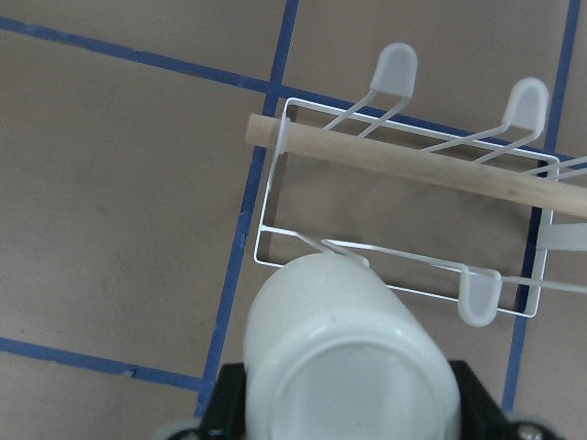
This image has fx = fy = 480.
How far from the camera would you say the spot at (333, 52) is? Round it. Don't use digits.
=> Thirty-eight centimetres.
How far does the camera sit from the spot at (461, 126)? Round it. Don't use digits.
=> Thirty-nine centimetres.
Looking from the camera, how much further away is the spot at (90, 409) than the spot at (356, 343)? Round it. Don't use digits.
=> Twenty-three centimetres.
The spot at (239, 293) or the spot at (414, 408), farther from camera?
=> The spot at (239, 293).
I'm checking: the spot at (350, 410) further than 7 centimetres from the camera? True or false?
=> True.
